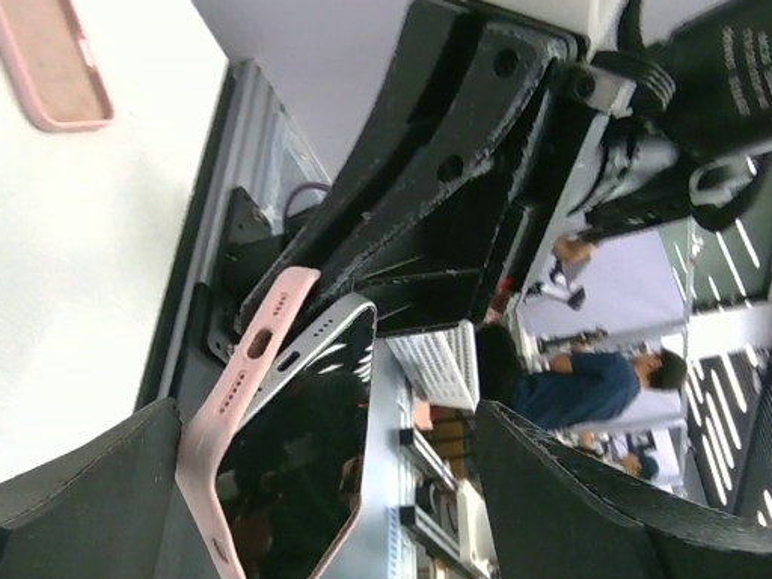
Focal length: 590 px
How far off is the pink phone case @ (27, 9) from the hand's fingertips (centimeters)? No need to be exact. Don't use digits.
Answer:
Thirty-nine centimetres.
